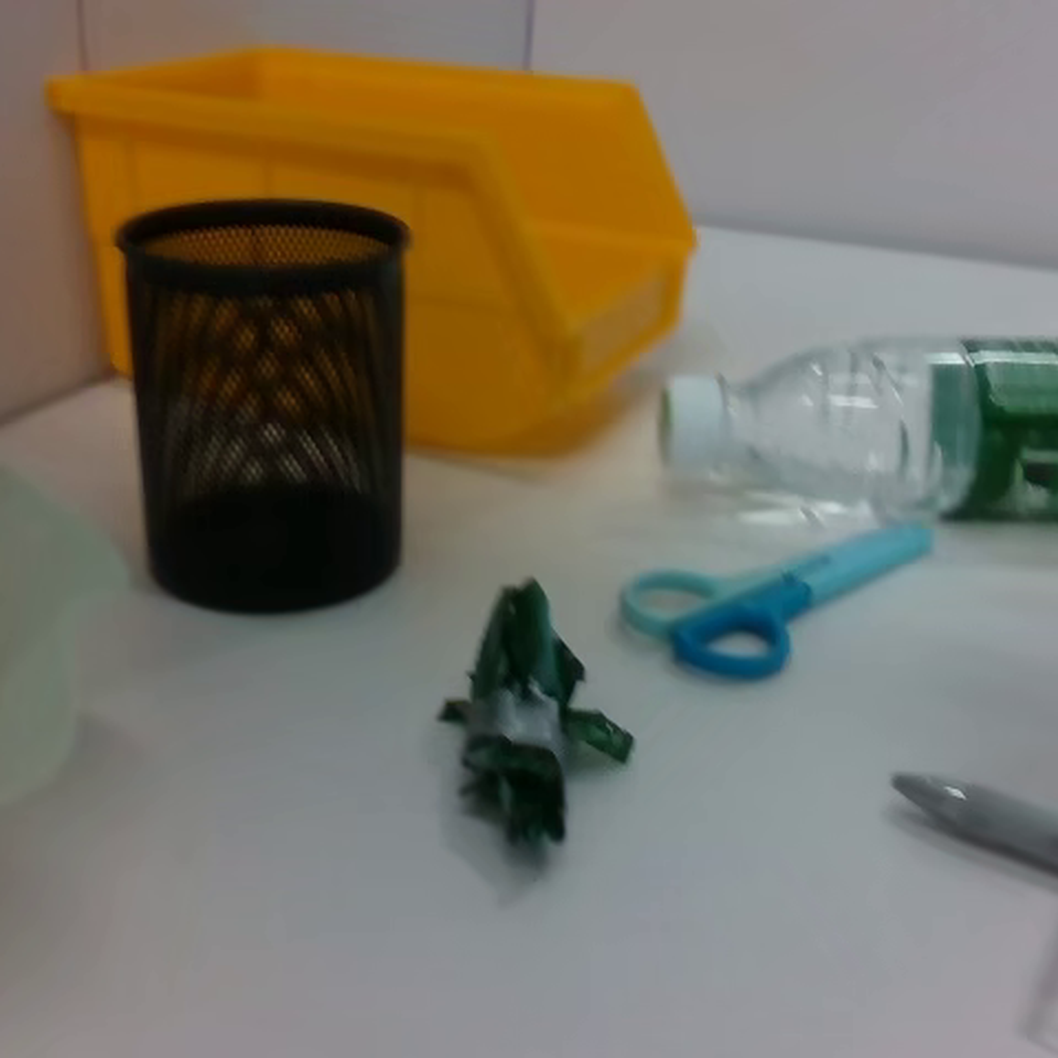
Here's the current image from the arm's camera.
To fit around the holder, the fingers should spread 7.4 centimetres.
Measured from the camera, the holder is 35.7 centimetres away.
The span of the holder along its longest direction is 12.7 centimetres.
